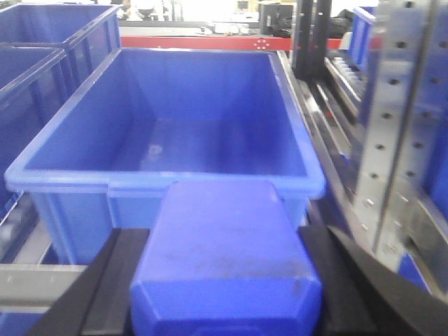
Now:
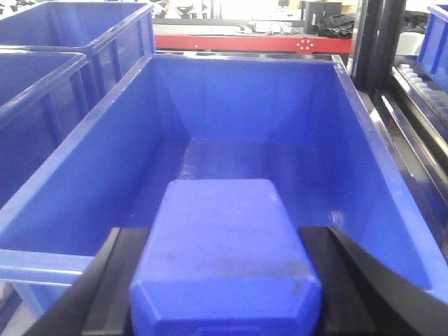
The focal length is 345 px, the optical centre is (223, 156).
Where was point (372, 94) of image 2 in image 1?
[309, 82]
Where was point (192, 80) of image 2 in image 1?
[156, 70]
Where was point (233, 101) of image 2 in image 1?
[191, 87]
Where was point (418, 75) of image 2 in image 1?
[348, 66]
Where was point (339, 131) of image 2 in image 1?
[273, 104]
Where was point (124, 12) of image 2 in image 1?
[91, 14]
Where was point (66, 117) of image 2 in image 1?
[50, 101]
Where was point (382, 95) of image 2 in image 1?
[317, 82]
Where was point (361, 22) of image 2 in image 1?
[297, 21]
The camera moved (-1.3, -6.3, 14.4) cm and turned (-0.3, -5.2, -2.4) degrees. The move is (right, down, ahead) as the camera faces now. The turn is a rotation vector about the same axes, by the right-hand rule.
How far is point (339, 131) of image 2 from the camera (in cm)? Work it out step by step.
Same point in image 1: (273, 104)
Lens distortion: small
Corrected for the turn = (273, 104) rotated by (0.3, 5.2, 2.4) degrees = (308, 104)
Shift in x = 308 − 339 = -31 px
Pixels from centre = 308 − 223 = 85 px
Depth = (focal length × move right − pixels from centre × move ahead) ÷ shift = (345 × (-1.3) − 85 × 14.4) ÷ (-31) = (-448.5 − 1224) ÷ (-31) = -1672.5 ÷ (-31) = 54.0 cm
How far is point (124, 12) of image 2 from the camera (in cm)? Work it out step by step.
Same point in image 1: (91, 14)
Lens distortion: small
Corrected for the turn = (91, 14) rotated by (0.3, 5.2, 2.4) degrees = (131, 11)
Shift in x = 131 − 124 = 7 px, too small to triangulate
Estimated depth ≈ 104.9 cm
